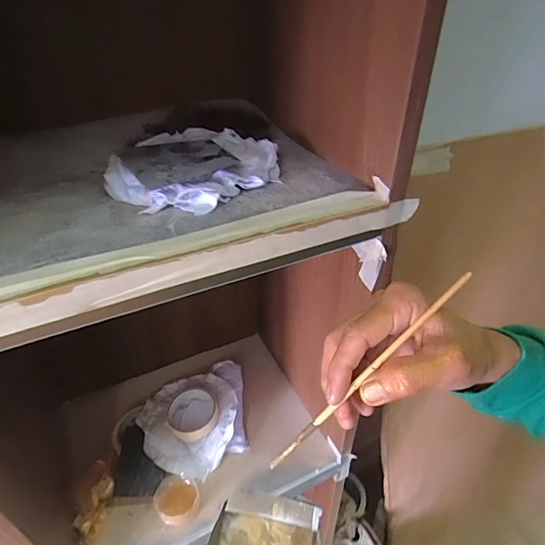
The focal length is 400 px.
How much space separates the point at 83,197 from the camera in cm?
37.2

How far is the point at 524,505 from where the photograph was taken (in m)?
1.226

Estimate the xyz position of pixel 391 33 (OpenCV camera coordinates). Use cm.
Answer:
(8.4, -16.8, 27.9)

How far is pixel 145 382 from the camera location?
2.555 ft

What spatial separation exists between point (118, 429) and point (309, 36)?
65.3cm

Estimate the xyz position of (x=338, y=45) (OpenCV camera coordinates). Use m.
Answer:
(0.058, -0.199, 0.349)

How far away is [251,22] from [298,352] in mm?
504

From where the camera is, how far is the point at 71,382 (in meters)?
0.876

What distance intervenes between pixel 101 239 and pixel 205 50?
42.8cm

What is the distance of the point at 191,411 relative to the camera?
0.704 metres

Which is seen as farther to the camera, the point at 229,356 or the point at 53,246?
the point at 229,356

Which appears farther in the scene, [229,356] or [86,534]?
[229,356]

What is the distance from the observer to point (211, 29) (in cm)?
56.8

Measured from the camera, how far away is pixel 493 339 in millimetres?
288

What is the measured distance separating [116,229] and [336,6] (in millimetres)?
267

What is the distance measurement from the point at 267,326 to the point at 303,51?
536 mm

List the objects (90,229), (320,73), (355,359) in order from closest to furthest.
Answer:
(355,359), (90,229), (320,73)

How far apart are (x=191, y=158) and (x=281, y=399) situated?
533 millimetres

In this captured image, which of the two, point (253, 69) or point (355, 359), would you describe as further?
point (253, 69)

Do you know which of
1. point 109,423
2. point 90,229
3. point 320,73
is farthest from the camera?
point 109,423

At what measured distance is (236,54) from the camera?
22.57 inches

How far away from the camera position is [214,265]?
31.7 cm

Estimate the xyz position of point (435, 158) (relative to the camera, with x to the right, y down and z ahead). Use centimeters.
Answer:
(34.9, -24.3, 84.9)
